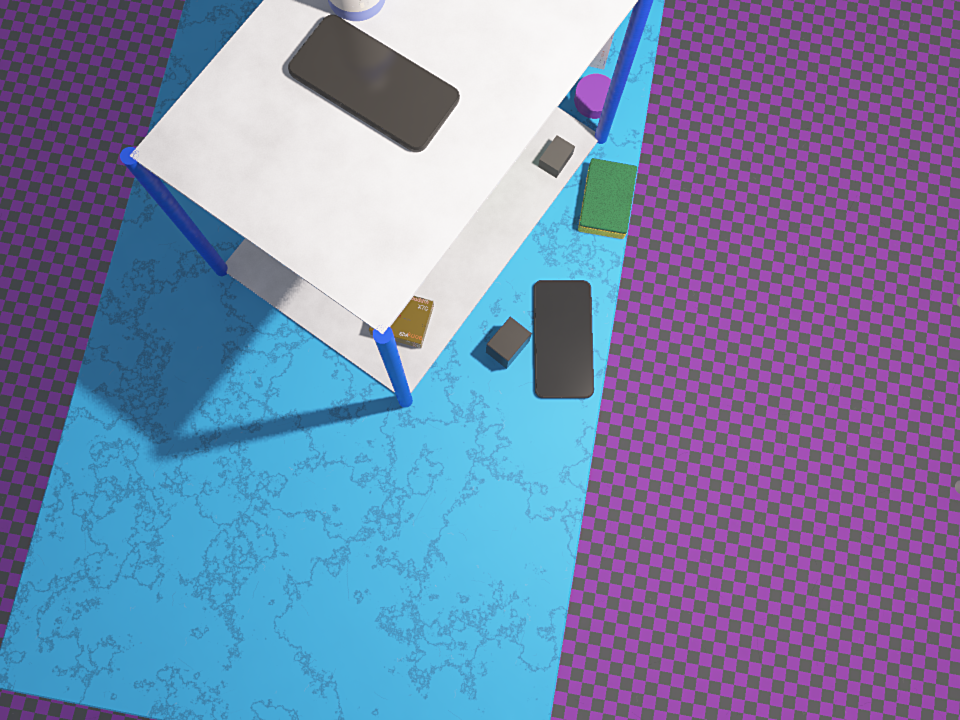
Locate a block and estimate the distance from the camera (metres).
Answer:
[508,342], 1.083 metres

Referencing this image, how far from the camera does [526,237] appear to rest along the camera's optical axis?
115.6 centimetres

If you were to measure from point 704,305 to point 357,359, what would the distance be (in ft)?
3.275

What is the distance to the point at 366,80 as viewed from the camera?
838 millimetres

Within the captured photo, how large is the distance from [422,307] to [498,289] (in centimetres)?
10.1

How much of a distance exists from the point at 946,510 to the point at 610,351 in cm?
71.8

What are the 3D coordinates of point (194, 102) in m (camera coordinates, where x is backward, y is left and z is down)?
(-0.839, 0.256, -0.231)

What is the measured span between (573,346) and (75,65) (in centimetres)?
144.5

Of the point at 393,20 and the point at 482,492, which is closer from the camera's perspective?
the point at 393,20

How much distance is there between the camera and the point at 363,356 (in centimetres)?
111.6

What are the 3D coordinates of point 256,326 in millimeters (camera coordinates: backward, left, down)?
(-1128, 269, -40)

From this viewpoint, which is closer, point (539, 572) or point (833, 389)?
point (539, 572)

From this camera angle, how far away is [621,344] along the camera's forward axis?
188.3 centimetres

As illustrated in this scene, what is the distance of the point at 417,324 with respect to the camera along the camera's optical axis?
43.36 inches

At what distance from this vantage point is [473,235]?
115.2 centimetres

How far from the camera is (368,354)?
3.664 feet

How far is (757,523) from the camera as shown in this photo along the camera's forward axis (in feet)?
5.938
